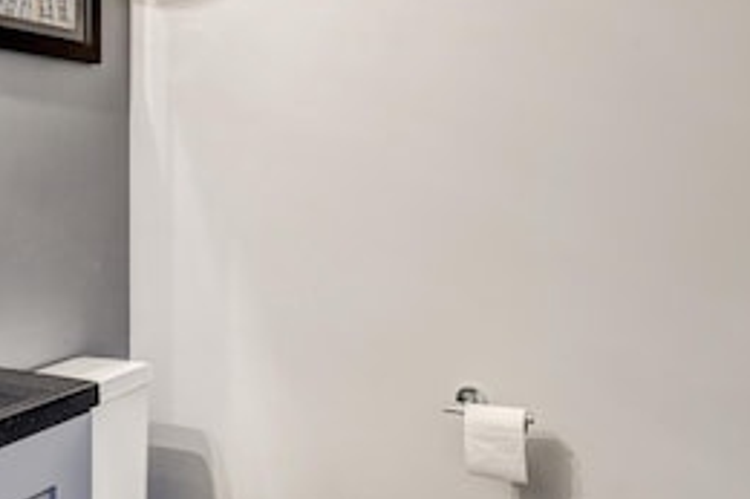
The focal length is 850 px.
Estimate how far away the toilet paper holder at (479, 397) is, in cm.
187.6
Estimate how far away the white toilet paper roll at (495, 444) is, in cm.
177.1
